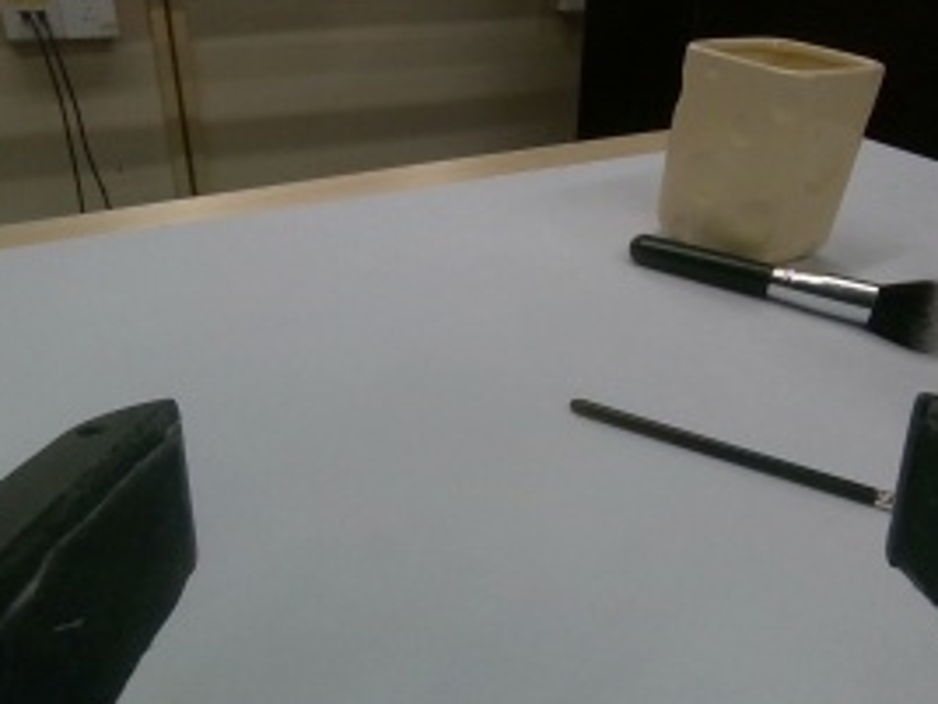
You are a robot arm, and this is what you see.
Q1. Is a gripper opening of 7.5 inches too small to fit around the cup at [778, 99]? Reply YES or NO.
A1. NO

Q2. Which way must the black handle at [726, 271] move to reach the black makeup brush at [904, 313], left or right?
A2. right

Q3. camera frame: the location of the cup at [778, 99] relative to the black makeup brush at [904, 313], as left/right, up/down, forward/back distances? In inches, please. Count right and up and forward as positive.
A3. [-2.2, +4.2, +0.4]

